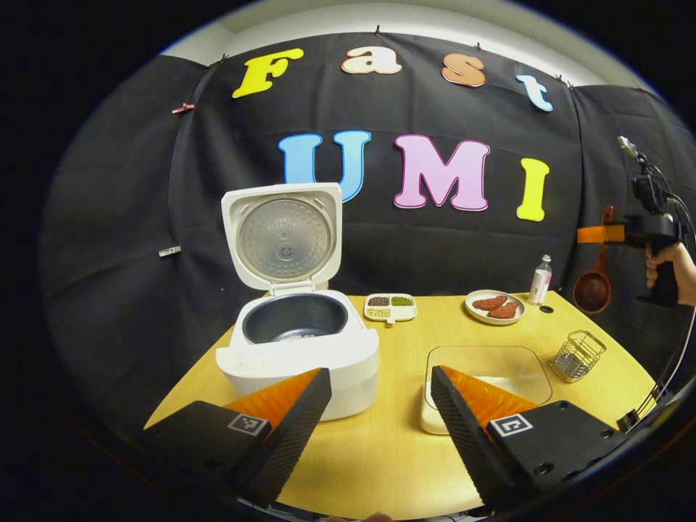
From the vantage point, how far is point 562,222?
67.3cm

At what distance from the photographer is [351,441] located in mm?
262

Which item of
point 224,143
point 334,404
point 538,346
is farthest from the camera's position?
point 224,143

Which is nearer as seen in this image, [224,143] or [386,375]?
[386,375]

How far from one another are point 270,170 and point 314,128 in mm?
231

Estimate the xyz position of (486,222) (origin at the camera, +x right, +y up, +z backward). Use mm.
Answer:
(512, 168, -744)

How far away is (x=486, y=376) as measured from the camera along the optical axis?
13.92 inches

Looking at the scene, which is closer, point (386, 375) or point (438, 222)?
point (386, 375)

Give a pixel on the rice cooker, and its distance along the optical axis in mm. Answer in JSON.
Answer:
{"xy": [297, 341], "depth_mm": 286}

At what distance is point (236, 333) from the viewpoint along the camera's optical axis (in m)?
0.37

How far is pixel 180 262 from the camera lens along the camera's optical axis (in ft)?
2.56

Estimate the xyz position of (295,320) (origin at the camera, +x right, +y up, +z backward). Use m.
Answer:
(-0.124, -0.154, -0.509)

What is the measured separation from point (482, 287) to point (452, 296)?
0.18 metres

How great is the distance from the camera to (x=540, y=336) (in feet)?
1.43

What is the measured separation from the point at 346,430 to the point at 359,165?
82.5cm

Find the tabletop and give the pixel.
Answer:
[377,449]

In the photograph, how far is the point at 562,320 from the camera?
1.554 ft

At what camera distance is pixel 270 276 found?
0.49 metres

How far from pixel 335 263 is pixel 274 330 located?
21.8 cm
